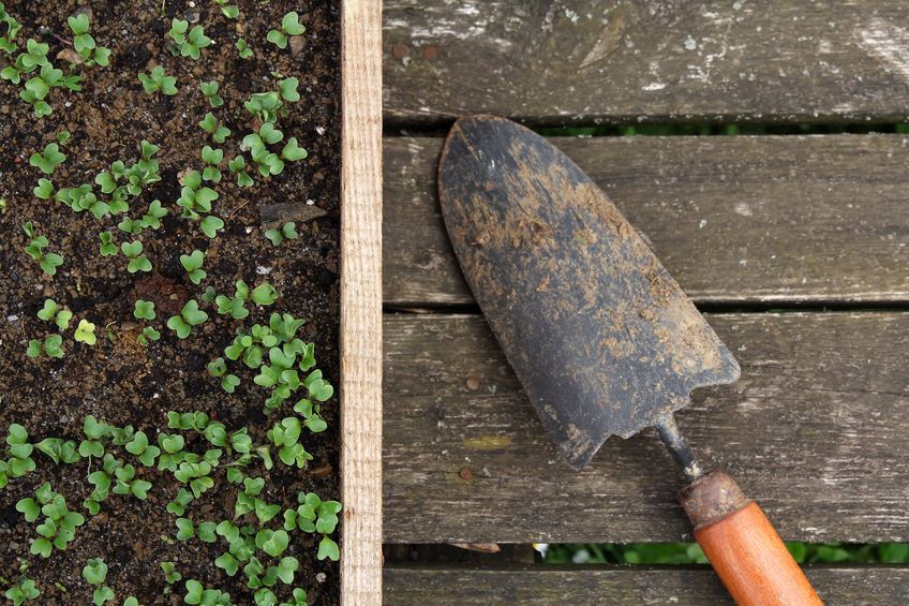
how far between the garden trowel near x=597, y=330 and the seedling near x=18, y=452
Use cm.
about 24.9 cm
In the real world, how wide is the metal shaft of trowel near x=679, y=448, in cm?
about 0.9 cm
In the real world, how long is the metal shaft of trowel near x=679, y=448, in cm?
about 3.1 cm
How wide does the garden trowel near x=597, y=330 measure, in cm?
about 8.0 cm
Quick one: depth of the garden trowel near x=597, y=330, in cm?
about 55.4 cm
